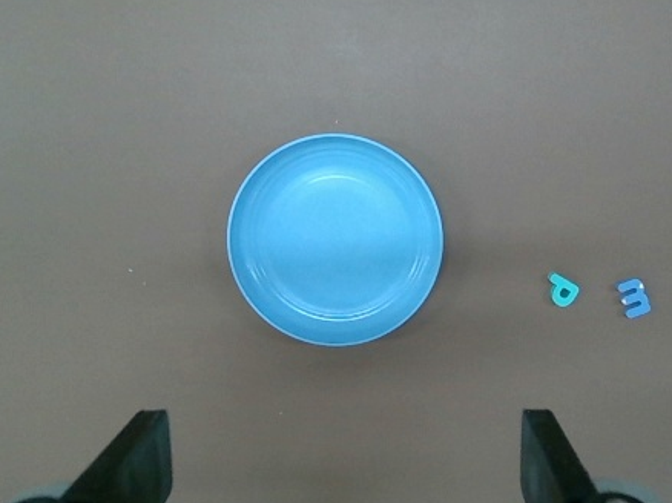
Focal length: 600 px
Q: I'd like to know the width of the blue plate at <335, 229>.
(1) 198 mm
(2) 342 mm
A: (1)
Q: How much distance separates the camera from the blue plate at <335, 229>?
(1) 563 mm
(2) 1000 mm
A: (1)
